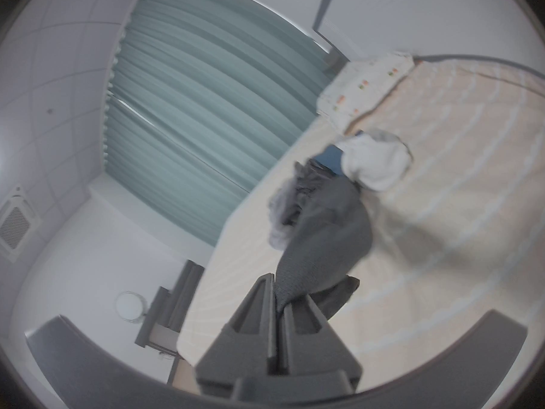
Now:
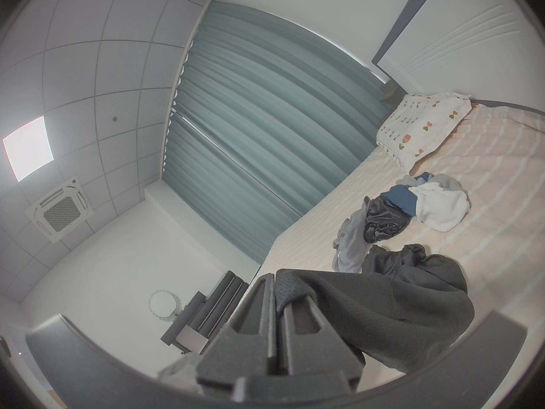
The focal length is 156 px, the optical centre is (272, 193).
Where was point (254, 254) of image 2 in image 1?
[209, 238]
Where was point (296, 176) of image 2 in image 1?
[240, 153]
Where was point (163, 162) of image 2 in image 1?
[104, 152]
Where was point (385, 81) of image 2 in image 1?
[328, 50]
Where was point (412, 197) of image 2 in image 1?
[338, 153]
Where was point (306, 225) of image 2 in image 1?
[251, 201]
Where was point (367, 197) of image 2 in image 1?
[297, 162]
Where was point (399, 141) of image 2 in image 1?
[333, 103]
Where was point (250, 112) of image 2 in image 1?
[188, 88]
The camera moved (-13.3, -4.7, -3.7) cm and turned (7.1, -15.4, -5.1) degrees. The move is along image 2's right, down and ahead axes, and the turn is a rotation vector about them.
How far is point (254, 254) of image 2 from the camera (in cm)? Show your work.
In image 1: (209, 238)
Lens distortion: small
Corrected for the turn = (209, 238) rotated by (-7.1, 15.4, 5.1) degrees = (248, 252)
Shift in x = 248 − 254 = -6 px, too small to triangulate
Depth by eye ≈ 288.1 cm
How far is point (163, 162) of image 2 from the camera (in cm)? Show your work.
In image 1: (104, 152)
Lens distortion: too large to triangulate
Depth by eye ≈ 270.9 cm
